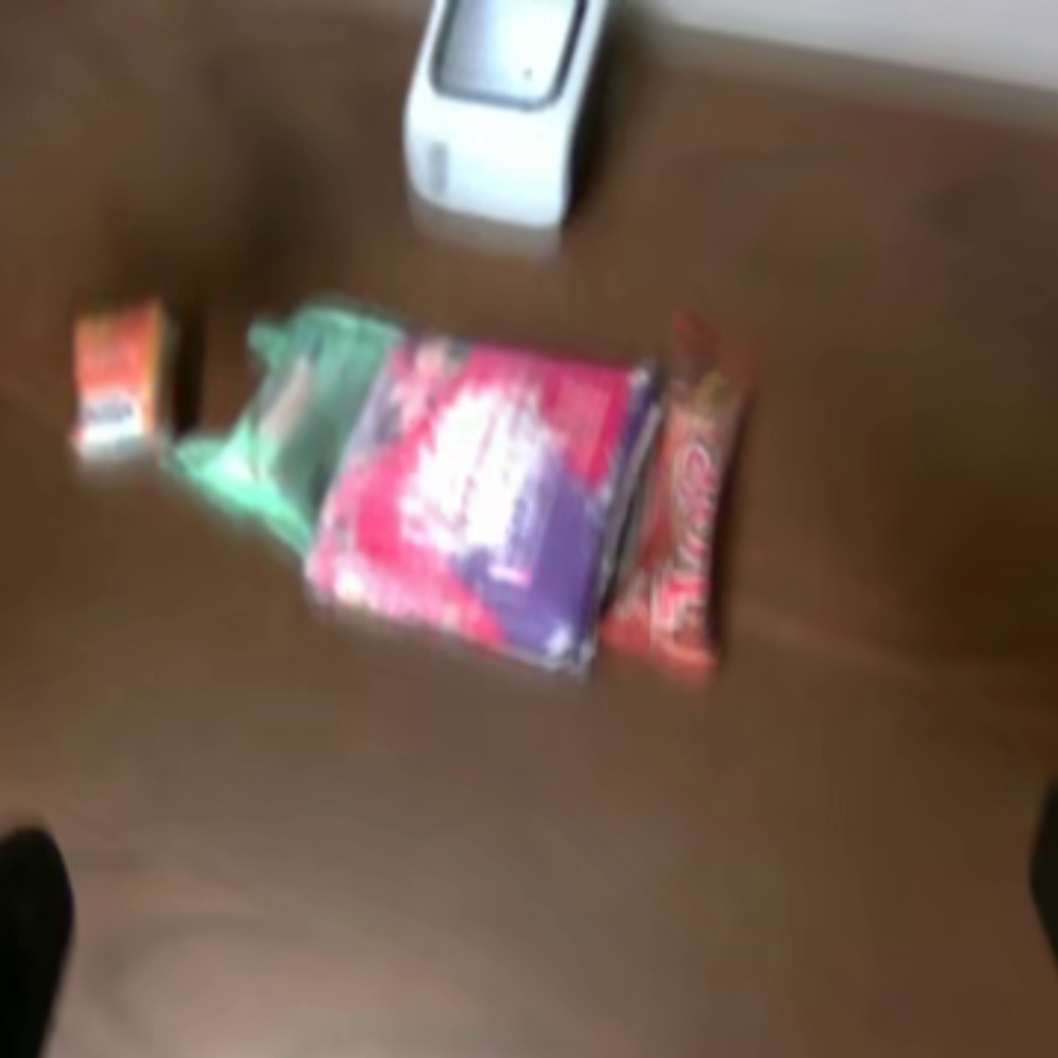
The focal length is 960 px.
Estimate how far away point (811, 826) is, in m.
0.40
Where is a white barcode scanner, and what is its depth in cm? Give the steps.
Pixel: (509, 48)
Edge pixels: (415, 81), (580, 117)
Size in pixels = √((580 − 415)² + (117 − 81)²) = 169 px
True size ≈ 8.6 cm
Depth = focal length × true size ÷ size in pixels = 960 × 8.6 ÷ 169 = 48.9 cm
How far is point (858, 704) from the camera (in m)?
0.41
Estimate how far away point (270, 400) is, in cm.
44.7
